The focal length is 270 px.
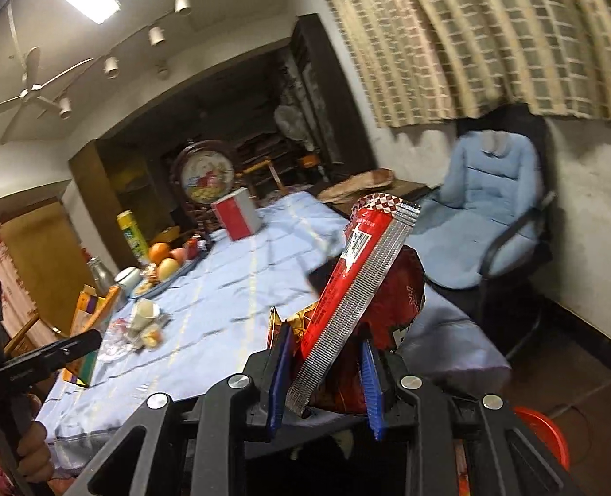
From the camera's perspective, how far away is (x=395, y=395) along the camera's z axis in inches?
2.74

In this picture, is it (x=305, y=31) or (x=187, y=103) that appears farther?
(x=187, y=103)

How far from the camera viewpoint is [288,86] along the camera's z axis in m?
2.614

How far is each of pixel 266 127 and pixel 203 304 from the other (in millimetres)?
4961

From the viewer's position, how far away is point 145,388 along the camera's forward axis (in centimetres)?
32.6

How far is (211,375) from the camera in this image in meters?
0.300

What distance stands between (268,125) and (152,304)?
16.085ft

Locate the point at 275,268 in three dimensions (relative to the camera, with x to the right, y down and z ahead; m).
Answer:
(-0.058, 0.039, 0.527)

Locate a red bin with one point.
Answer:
[545,436]

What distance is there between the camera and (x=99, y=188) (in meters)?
2.174

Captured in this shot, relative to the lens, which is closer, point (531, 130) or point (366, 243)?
point (366, 243)

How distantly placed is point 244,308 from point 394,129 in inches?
59.82

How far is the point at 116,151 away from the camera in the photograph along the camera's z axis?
2523mm

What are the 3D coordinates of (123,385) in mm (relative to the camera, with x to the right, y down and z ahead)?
(-327, 233, 354)

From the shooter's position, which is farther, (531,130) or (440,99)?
(440,99)

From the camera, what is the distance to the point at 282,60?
2377 millimetres

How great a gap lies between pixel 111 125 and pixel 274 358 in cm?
314.8

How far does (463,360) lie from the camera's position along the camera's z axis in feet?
0.794

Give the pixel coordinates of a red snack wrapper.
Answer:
(360, 288)
